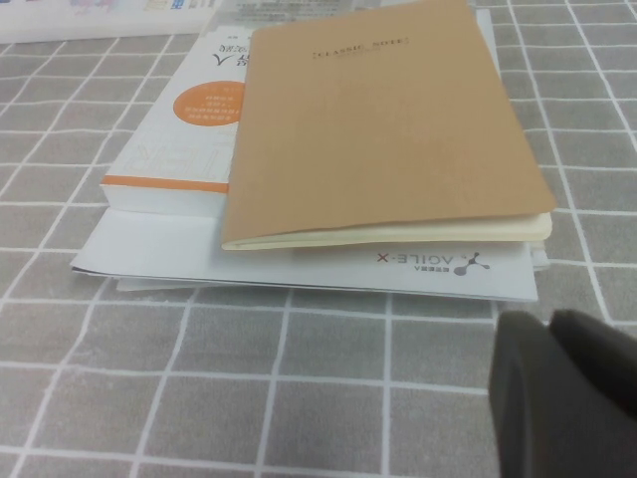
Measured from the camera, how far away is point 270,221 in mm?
276

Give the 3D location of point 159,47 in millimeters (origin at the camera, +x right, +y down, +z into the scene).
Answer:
(-129, -171, 520)

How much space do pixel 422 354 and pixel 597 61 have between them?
0.999 ft

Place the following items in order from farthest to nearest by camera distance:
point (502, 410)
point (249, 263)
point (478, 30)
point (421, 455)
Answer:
point (478, 30), point (249, 263), point (421, 455), point (502, 410)

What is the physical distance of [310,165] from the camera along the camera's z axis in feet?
0.985

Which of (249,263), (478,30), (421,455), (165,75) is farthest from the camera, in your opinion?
(165,75)

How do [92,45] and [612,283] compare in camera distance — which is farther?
[92,45]

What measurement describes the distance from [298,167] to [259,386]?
0.109 metres

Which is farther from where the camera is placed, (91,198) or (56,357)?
(91,198)

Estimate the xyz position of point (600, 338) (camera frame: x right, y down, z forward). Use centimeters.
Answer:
(4.6, 1.5, 9.6)

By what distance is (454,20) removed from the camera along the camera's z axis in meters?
0.387

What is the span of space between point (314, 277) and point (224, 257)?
0.048 metres

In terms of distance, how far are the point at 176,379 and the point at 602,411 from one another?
0.229 m

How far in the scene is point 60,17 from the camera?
56.5 centimetres

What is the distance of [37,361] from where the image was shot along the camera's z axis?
281 millimetres

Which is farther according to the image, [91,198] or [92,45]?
[92,45]

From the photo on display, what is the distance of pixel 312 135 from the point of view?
0.318m

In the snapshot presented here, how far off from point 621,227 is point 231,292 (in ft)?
0.677

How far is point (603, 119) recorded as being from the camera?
0.393 meters

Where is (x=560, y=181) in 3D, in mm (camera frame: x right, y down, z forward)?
(144, -37, 349)

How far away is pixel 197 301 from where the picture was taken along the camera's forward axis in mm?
300

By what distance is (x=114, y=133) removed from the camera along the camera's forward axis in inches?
16.58

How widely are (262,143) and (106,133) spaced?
0.156 m
